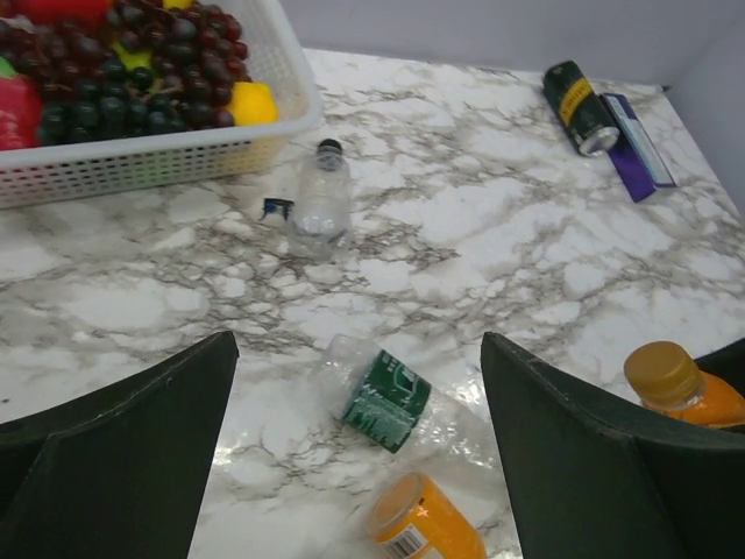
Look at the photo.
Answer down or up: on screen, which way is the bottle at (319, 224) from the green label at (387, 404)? up
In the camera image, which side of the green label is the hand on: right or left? left
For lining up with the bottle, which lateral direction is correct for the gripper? left
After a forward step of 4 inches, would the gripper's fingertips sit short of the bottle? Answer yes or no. yes
